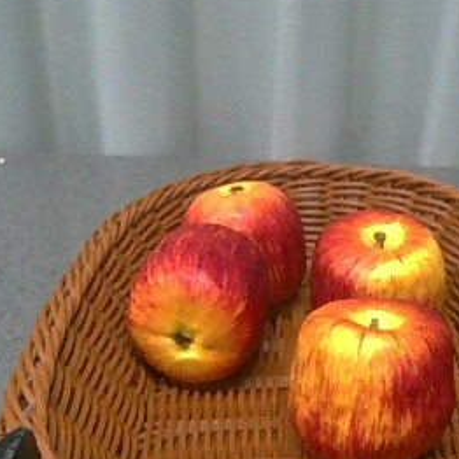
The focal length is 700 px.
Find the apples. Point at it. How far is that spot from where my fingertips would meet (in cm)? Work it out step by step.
Where the fingertips would meet: at (320, 439), depth: about 10.2 cm
Apples: at (374, 382), depth: about 25.6 cm
Ahead = object depth - fingertip depth = 25.6 - 10.2 = 15.4 cm
Right of the fingertips: about 3.3 cm
Down from the fingertips: about 1.2 cm
Straight-line distance = sqrt(ahead^2 + right^2 + down^2) = sqrt(15.4^2 + 3.3^2 + 1.2^2) = 15.8 cm
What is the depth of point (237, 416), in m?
0.322
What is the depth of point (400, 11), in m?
0.618
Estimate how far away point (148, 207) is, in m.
0.401
